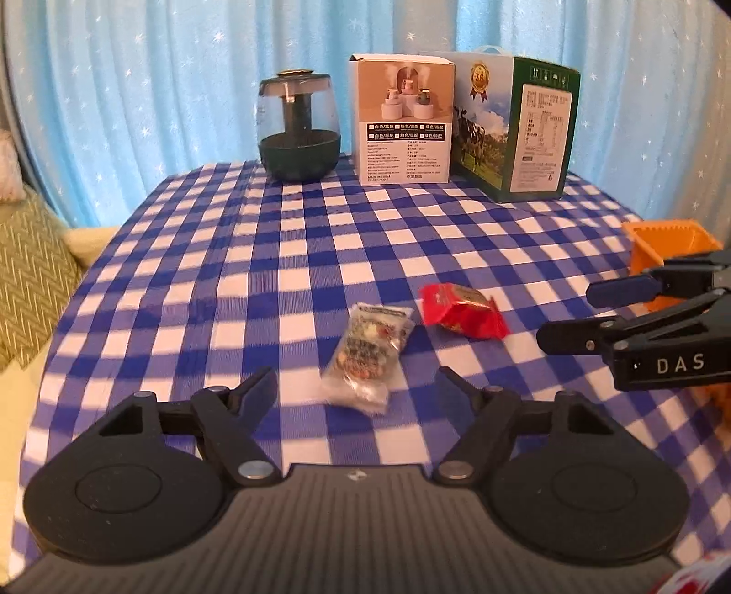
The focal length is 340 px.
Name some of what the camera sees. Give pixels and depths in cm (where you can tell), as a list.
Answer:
- red snack packet (462, 310): 23.4 cm
- checked cloth (274, 256): 33.1 cm
- clear snack packet (367, 359)

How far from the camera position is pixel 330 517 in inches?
1.89

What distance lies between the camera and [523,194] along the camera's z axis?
0.421 metres

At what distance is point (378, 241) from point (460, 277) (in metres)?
0.095

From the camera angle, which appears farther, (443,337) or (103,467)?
(443,337)

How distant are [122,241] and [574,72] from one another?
2.109 ft

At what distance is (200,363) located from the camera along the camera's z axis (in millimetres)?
231

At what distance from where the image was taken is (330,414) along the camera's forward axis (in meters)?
0.203

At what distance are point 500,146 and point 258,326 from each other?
0.359m

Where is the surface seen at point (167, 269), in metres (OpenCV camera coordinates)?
(-0.197, -0.021, 0.319)

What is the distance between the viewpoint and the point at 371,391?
0.196 m

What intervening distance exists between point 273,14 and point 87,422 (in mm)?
763

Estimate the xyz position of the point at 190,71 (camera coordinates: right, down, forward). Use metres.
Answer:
(-0.393, -0.517, 0.619)

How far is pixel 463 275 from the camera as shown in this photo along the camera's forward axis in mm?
301

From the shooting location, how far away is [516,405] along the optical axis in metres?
0.083

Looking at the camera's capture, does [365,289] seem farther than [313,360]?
Yes

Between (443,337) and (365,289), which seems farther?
(365,289)

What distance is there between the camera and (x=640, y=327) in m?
0.105
